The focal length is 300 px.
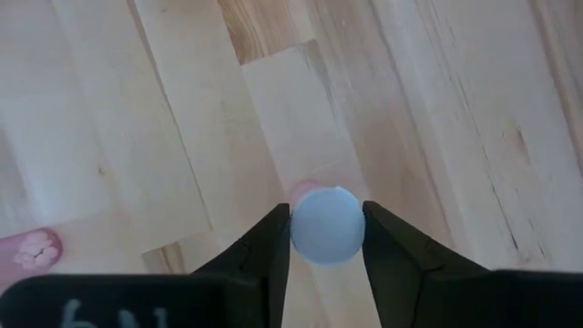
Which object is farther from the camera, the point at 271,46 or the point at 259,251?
the point at 271,46

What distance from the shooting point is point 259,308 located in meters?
0.065

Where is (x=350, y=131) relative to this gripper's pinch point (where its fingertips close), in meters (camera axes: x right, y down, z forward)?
(0.019, -0.038, 0.050)

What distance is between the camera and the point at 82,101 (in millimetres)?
163

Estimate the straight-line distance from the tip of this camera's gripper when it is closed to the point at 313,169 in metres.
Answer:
0.054

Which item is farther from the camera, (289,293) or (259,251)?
(289,293)

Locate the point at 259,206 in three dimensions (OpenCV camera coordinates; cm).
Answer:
(-2.0, 2.1, 16.2)

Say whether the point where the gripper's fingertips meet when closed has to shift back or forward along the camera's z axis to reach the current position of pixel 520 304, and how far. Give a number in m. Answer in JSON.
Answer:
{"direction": "back", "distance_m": 0.071}

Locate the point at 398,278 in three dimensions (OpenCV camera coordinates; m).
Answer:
(0.026, 0.028, 0.073)

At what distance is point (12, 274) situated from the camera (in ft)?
0.545

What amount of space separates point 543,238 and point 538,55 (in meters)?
0.098

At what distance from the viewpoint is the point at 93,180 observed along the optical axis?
16.5cm

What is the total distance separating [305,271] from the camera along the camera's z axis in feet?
0.533

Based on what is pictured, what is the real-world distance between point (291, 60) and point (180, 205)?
3.94 inches

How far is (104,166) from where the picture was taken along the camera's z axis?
6.46 inches

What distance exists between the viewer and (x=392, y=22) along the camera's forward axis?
0.156m

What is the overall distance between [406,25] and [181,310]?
16.9 centimetres

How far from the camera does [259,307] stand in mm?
65

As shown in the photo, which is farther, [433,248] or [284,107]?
[284,107]

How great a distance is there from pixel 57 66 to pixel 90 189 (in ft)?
0.232

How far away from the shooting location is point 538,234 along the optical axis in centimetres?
15.8

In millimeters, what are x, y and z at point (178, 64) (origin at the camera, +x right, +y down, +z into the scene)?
(-64, -56, 160)

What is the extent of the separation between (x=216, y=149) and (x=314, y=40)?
0.079 metres

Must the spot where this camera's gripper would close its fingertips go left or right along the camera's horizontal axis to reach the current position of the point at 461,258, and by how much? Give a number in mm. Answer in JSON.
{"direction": "right", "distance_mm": 26}

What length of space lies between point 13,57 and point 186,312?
208 mm
